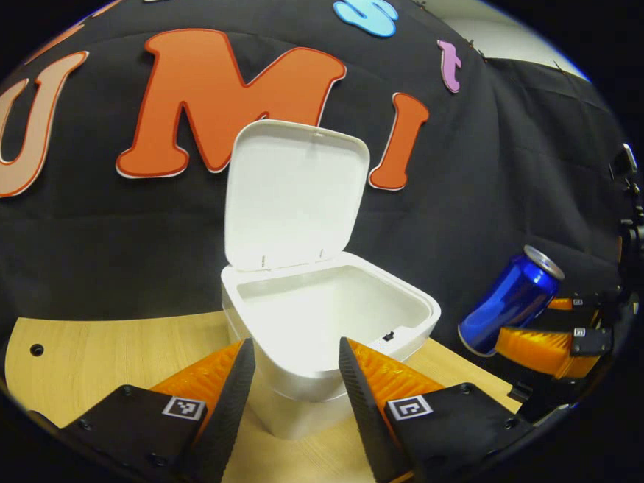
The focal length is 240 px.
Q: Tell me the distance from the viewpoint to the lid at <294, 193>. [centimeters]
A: I'd estimate 27.3 centimeters.
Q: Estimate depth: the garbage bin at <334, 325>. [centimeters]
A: It's about 38.1 centimeters away.
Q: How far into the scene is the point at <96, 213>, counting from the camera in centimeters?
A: About 25.7 centimeters.
